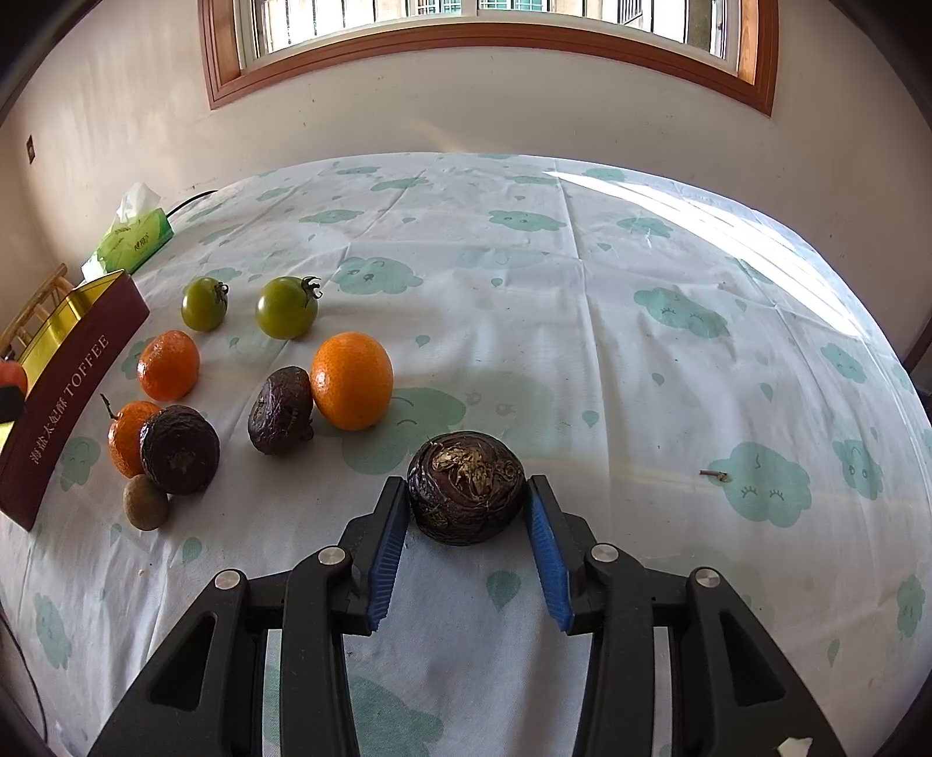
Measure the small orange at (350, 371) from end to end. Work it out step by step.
Actual size ≈ 3.9 cm
Edges: (346, 332), (357, 430)
Size in the image = sqrt((357 - 346)^2 + (430 - 332)^2) = 99 px
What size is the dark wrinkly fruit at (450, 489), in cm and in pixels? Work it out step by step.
Actual size ≈ 3.7 cm
Edges: (409, 497), (524, 477)
Size in the image = sqrt((524 - 409)^2 + (497 - 477)^2) = 117 px
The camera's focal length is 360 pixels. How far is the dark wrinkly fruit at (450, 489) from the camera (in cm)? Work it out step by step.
Depth = focal length * actual size / size in the image = 360 * 3.7 / 117 = 11.4 cm
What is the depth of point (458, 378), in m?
0.165
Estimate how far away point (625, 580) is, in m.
0.066
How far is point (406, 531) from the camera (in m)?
0.120
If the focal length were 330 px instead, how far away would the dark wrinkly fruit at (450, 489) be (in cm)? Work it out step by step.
Depth = focal length * actual size / size in the image = 330 * 3.7 / 117 = 10.4 cm
